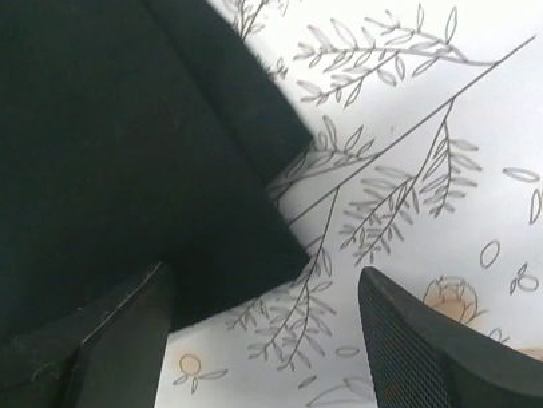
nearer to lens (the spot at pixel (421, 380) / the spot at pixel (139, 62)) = The spot at pixel (421, 380)
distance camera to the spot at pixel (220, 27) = 14.9 centimetres
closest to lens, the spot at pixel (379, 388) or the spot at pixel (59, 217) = The spot at pixel (379, 388)
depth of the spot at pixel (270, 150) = 15.3 centimetres
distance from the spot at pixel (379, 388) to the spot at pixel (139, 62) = 10.5 centimetres
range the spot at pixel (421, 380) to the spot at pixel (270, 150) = 8.0 centimetres
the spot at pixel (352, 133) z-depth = 15.1 centimetres
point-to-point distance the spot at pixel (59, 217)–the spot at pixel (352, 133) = 8.9 centimetres
